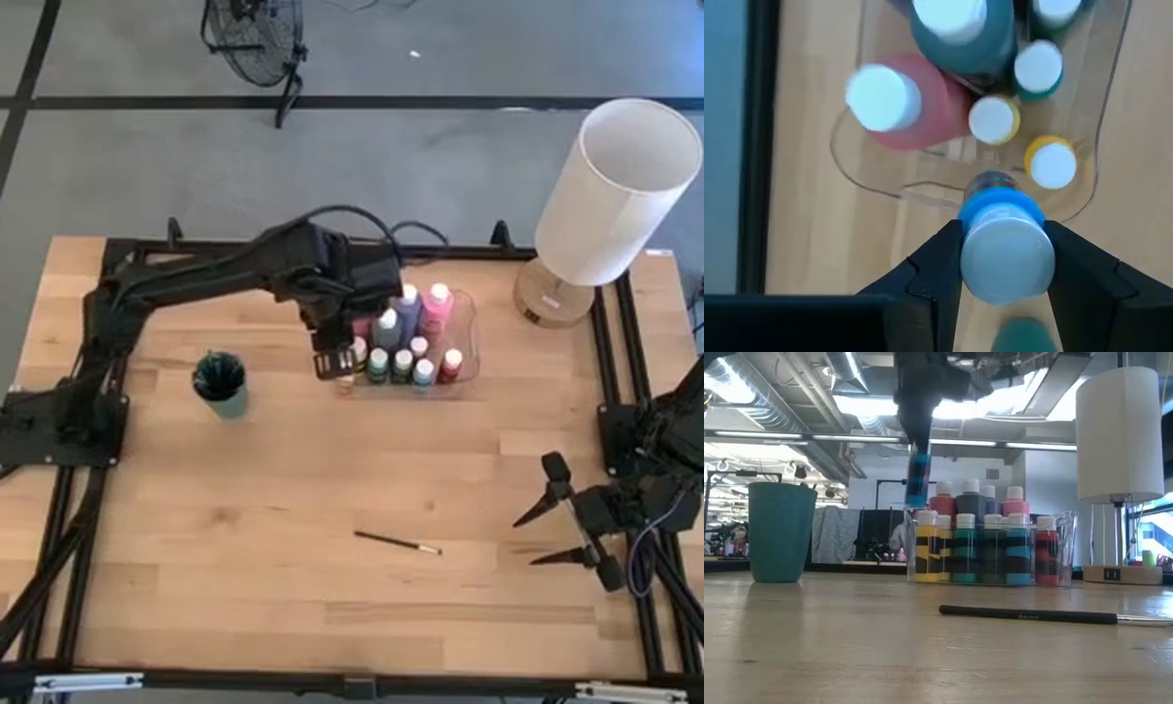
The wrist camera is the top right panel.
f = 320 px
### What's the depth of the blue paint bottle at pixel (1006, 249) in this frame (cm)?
8.6 cm

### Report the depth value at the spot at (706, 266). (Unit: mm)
398 mm

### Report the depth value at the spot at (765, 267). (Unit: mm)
382 mm

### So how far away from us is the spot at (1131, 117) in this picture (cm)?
25.7 cm

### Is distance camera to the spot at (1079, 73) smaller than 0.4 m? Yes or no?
Yes

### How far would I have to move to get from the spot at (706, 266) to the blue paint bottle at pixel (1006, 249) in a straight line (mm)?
435 mm

